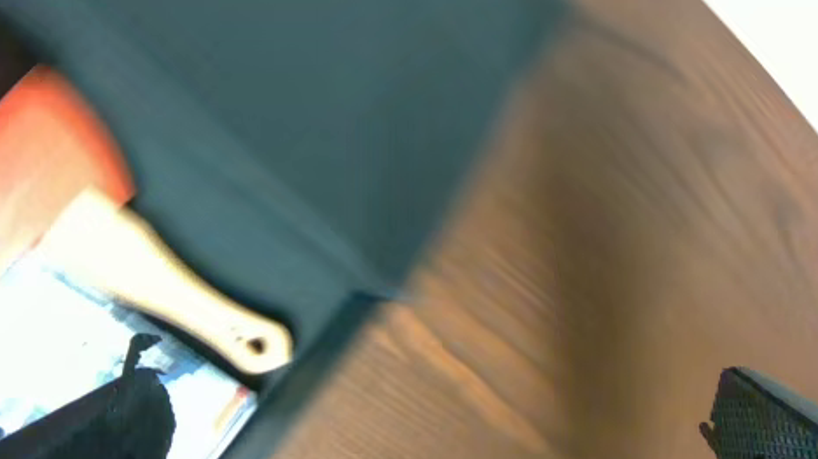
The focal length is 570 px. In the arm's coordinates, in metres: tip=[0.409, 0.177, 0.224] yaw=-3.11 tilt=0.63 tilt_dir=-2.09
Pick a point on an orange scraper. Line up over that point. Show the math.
Orange scraper: pixel (28, 189)
Where the gripper would land: (285, 308)
Gap right in the picture: about -0.124 m
Gap up in the picture: about 0.060 m
Picture right, in the arm's axes = (cos(yaw), sin(yaw)) = (cos(-3.11), sin(-3.11)) = (-1.000, -0.032)
Picture up, in the arm's axes = (-sin(yaw), cos(yaw)) = (0.032, -1.000)
Move = gap right * picture right + gap up * picture up = -0.124 * (-1.000, -0.032) + 0.060 * (0.032, -1.000) = (0.126, -0.056) m
Target = tip + move = (0.409, 0.177) + (0.126, -0.056) = (0.535, 0.121) m
Length of the move = sqrt(0.126^2 + (-0.056)^2) = 0.138 m
Already lined up (within 0.02 m)? 0.138 >= 0.02, so no
